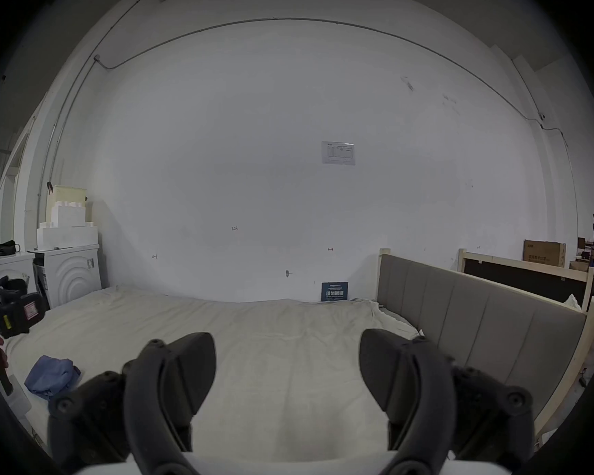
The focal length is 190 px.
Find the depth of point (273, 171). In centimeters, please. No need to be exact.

118

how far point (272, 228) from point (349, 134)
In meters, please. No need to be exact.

0.84

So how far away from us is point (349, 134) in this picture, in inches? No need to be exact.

47

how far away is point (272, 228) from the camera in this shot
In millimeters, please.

1192

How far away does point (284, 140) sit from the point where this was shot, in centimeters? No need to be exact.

118

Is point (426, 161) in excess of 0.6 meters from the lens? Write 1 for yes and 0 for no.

1

